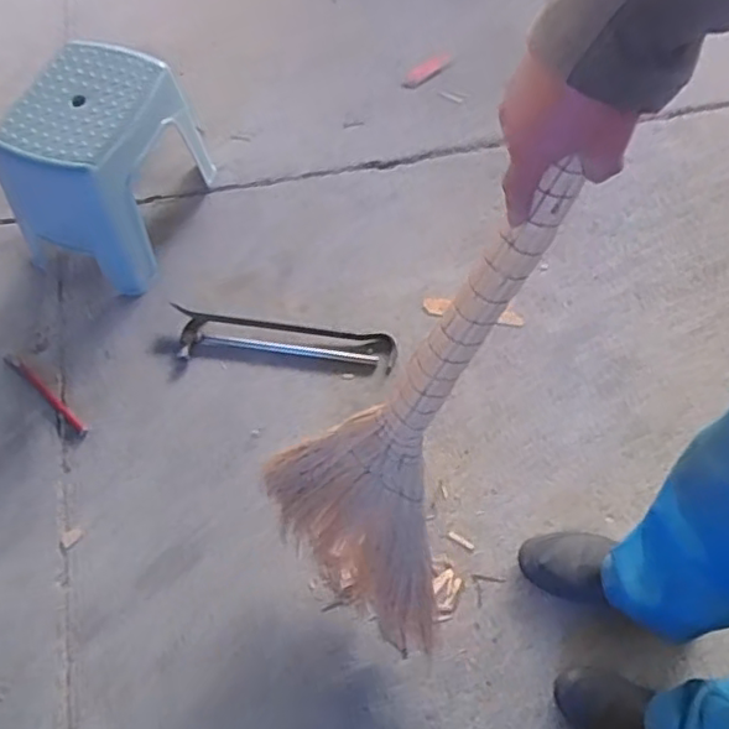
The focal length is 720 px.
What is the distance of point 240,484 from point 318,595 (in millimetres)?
228

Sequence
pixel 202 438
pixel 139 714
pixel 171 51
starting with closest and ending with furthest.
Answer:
pixel 139 714 < pixel 202 438 < pixel 171 51

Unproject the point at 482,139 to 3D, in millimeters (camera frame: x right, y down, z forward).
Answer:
(249, -479, 1532)

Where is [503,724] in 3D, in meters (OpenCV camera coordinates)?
(0.198, 0.515, 1.030)

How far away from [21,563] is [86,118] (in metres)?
0.733

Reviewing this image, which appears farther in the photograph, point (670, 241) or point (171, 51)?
point (171, 51)

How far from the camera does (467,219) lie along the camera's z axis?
143.5 centimetres

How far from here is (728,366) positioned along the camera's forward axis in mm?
1299

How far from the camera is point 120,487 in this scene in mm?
1187

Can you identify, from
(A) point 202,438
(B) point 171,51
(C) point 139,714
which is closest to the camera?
(C) point 139,714

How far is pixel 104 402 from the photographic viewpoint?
125.1 cm

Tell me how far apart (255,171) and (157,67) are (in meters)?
0.317

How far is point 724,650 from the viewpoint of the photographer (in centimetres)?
106.5

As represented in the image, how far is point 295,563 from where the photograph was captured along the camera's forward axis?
1.132 metres

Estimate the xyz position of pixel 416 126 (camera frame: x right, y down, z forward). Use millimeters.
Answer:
(112, -514, 1554)

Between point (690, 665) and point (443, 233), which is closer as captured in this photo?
point (690, 665)

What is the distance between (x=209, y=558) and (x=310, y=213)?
2.323 ft

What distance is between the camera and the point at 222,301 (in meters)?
1.337

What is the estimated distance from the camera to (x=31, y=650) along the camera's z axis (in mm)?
1086

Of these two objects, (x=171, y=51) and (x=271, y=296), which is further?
(x=171, y=51)

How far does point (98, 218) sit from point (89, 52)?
283mm

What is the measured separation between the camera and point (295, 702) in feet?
3.439

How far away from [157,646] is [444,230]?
90.8 cm
